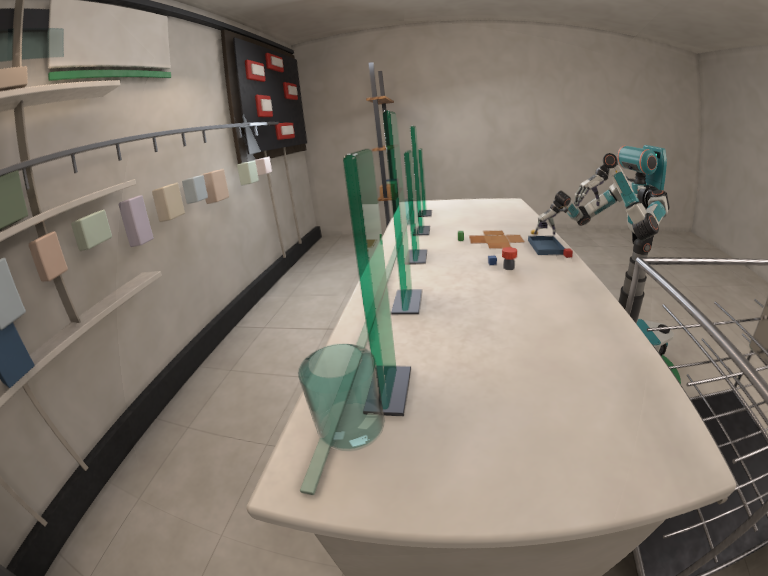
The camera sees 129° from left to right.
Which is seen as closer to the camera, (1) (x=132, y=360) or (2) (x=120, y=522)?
(2) (x=120, y=522)

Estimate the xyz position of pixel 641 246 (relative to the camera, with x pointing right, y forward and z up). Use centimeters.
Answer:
(146.0, 153.9, 23.5)

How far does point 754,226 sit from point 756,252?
34.3cm

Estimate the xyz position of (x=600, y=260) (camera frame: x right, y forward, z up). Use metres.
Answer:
(2.491, 3.370, 0.316)

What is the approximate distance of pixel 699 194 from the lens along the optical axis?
3.663 metres

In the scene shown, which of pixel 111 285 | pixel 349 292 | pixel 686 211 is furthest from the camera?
pixel 686 211

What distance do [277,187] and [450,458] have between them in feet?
12.716

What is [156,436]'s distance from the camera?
66.85 inches

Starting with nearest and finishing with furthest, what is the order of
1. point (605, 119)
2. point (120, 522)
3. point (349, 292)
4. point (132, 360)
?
point (120, 522) → point (132, 360) → point (349, 292) → point (605, 119)

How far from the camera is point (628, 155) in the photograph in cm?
137.1

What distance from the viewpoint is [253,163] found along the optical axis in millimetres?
2812

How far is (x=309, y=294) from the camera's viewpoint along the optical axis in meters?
3.354

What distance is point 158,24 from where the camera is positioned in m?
1.601

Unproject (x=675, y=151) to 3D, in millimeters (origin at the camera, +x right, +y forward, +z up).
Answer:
(4465, 3566, 2091)

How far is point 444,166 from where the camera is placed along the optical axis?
4.436 metres

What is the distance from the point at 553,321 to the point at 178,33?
3.273m

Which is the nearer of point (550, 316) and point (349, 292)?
point (550, 316)

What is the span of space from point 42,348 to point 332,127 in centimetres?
433.5

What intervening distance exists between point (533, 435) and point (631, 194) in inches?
43.74

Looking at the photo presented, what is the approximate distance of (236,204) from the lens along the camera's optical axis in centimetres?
305.2

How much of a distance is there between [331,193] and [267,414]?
3679 millimetres

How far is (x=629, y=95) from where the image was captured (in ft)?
11.199
